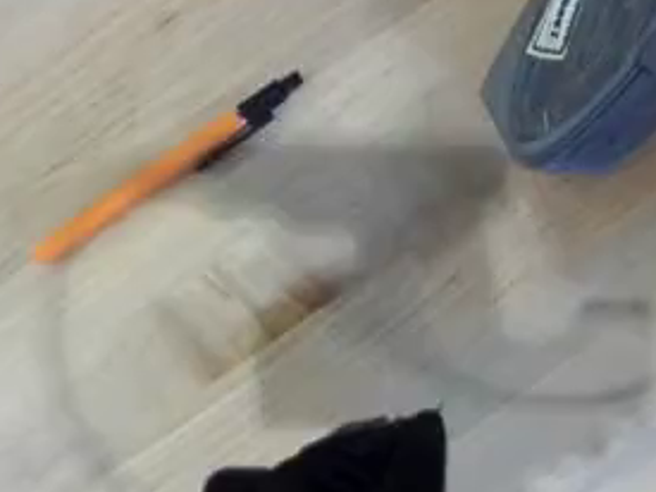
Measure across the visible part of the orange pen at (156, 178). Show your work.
Real size ≈ 14.7 cm
Edge pixels: (35, 259), (301, 82)
Size in pixels = √((301 − 35)² + (259 − 82)²) = 320 px
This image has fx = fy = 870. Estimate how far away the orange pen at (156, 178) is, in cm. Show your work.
Depth = focal length × real size / size in pixels = 870 × 14.7 / 320 = 40.0 cm
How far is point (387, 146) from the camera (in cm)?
41.8
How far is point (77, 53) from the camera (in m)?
0.391
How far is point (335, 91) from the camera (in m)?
0.411
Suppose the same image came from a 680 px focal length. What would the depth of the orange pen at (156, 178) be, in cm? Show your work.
Depth = focal length × real size / size in pixels = 680 × 14.7 / 320 = 31.2 cm
